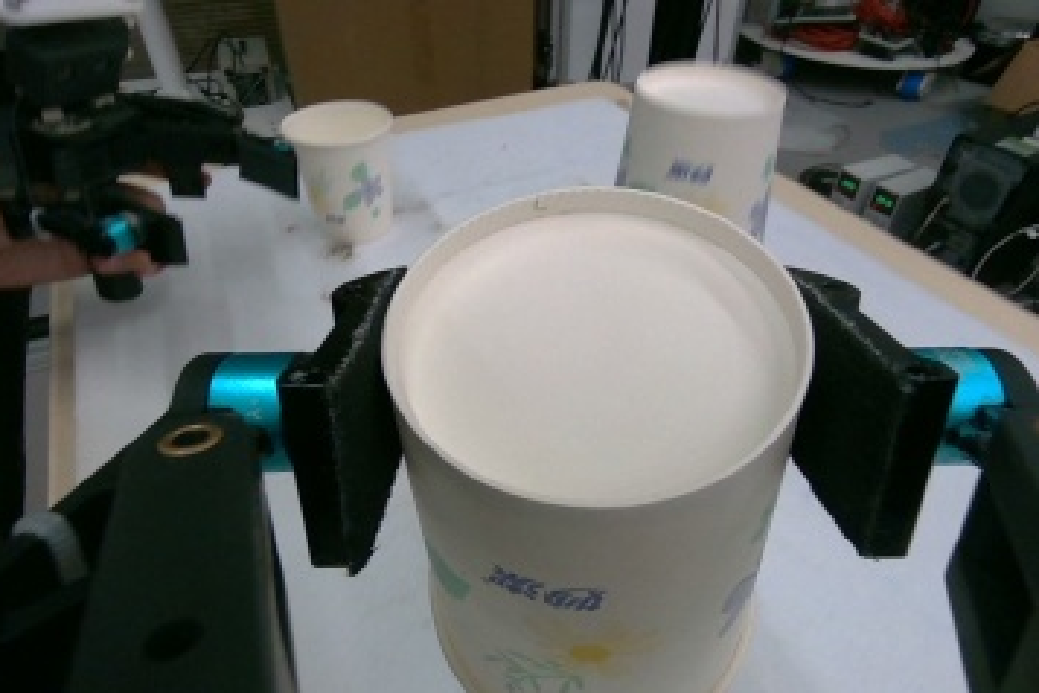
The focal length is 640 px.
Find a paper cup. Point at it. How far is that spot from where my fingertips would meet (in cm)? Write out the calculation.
Where the fingertips would meet: at (588, 385), depth ≈ 11.2 cm
Paper cup: at (699, 155), depth ≈ 21.5 cm
Forward = object depth − fingertip depth = 21.5 − 11.2 = 10.3 cm
Right of the fingertips ≈ 4.6 cm
Down from the fingertips ≈ -7.2 cm
Distance = √(forward² + right² + down²) = √(10.3² + 4.6² + (-7.2)²) = 13.4 cm
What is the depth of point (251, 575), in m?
0.052
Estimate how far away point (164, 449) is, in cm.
6.6
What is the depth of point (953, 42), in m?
2.594
